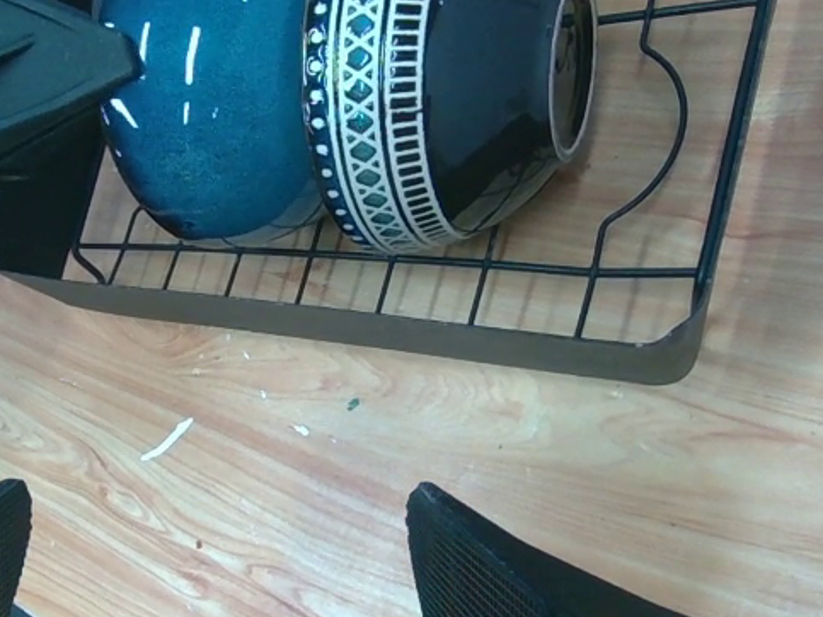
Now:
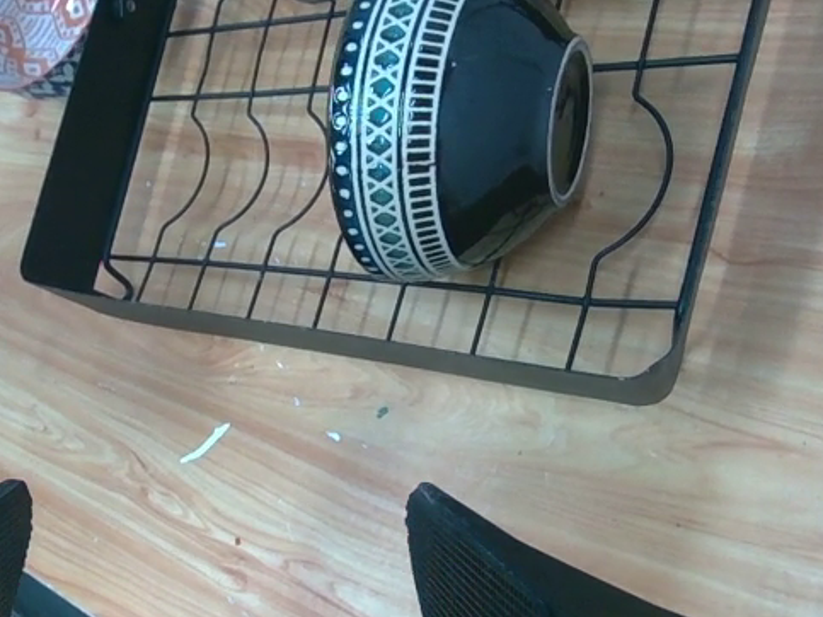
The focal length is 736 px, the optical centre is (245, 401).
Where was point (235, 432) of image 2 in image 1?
[199, 427]
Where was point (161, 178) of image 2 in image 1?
hidden
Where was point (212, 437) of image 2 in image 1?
[174, 432]
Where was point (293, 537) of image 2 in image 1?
[258, 540]
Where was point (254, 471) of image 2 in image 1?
[218, 469]
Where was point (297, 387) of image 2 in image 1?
[264, 379]
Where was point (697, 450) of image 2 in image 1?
[694, 442]
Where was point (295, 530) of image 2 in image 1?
[260, 533]
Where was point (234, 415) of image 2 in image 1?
[197, 408]
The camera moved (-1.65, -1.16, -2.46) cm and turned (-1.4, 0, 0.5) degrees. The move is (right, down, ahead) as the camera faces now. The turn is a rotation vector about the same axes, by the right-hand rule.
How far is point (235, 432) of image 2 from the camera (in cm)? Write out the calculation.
In image 1: (199, 427)
Lens distortion: small
With the camera's turn undone = (199, 427) rotated by (1.4, 0, -0.5) degrees = (199, 409)
Disparity in x = 199 - 235 = -36 px
Pixels from centre = 199 - 245 = -46 px
Depth = (focal length * move right - pixels from centre * move ahead) / disparity = (736 * (-1.65) - (-46) * (-2.46)) / (-36) = (-1214.4 - 113.16) / (-36) = -1327.56 / (-36) = 36.9 cm
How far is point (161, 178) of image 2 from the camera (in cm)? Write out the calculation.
In image 1: hidden, so can't triangulate
Depth ~ 42.0 cm
